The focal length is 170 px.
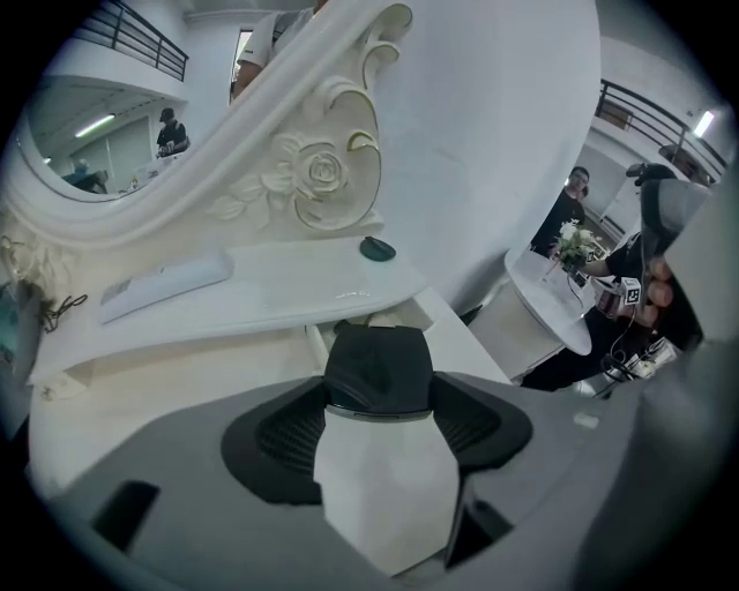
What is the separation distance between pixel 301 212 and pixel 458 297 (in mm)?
887

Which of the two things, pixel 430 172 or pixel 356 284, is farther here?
pixel 430 172

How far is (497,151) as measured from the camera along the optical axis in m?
0.298

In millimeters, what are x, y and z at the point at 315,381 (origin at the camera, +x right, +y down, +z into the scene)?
(-30, 45, 81)

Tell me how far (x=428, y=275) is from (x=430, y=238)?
0.512 feet

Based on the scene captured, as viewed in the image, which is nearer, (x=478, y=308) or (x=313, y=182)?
(x=313, y=182)

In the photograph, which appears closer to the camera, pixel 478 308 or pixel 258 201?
pixel 258 201

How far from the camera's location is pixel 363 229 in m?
0.264

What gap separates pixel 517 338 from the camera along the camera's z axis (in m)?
0.583

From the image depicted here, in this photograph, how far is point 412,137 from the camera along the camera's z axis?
0.720 feet

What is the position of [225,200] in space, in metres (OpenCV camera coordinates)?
(-0.167, -0.105, 0.147)

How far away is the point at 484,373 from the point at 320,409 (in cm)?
28.8

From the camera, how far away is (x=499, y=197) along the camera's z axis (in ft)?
1.444

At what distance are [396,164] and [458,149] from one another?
150 mm

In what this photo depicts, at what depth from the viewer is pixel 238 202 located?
0.157 m

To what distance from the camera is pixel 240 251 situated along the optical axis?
0.191m

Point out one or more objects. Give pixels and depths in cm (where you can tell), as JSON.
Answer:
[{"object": "drawer", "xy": [318, 342], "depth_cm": 16.2}, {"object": "black compact case", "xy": [380, 365]}]

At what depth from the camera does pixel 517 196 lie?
0.493m
